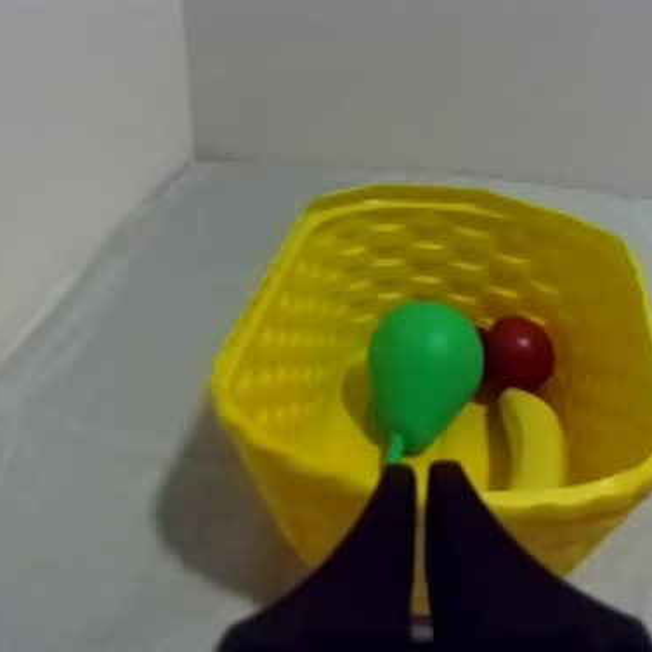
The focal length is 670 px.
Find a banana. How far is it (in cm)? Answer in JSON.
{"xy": [526, 443], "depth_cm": 34.3}
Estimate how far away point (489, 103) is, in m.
0.62
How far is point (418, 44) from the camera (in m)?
0.60
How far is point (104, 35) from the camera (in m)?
0.48
